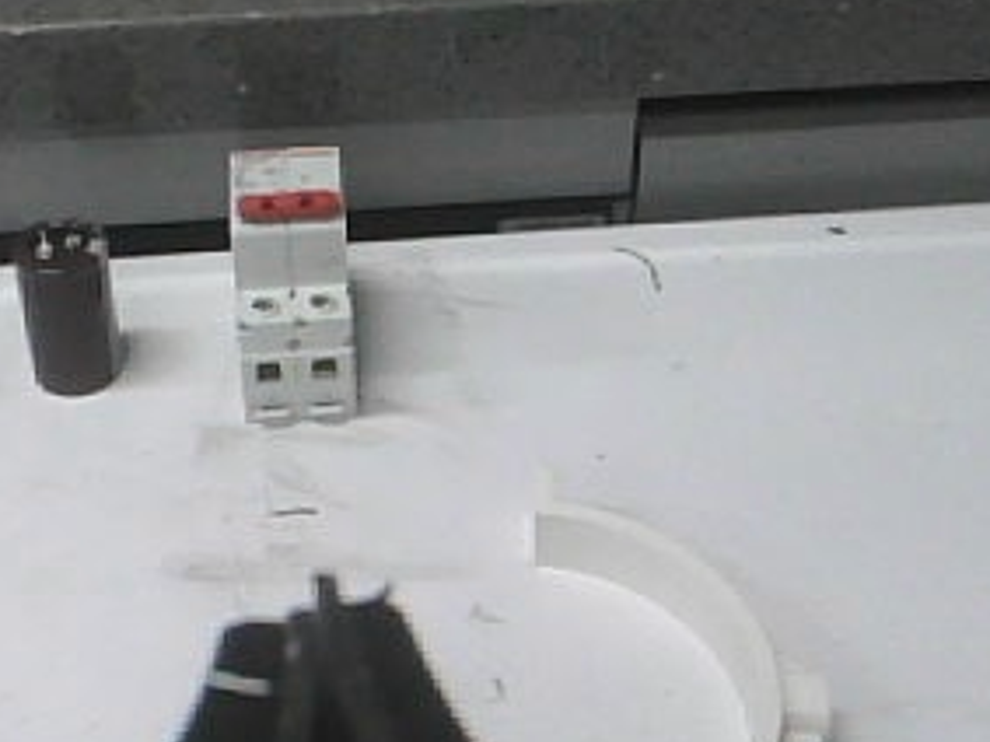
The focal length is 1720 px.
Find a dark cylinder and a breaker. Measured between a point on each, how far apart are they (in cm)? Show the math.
Dark cylinder: pixel (64, 253), depth ≈ 53.5 cm
Breaker: pixel (288, 201), depth ≈ 51.7 cm
Gap across the image ≈ 7.1 cm
Depth gap = 53.5 - 51.7 = 1.8 cm
Total distance = √(gap across the image² + depth gap²) = √(7.1² + 1.8²) = 7.3 cm
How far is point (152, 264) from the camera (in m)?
0.615
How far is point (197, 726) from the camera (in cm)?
9.7
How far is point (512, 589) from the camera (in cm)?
48.4
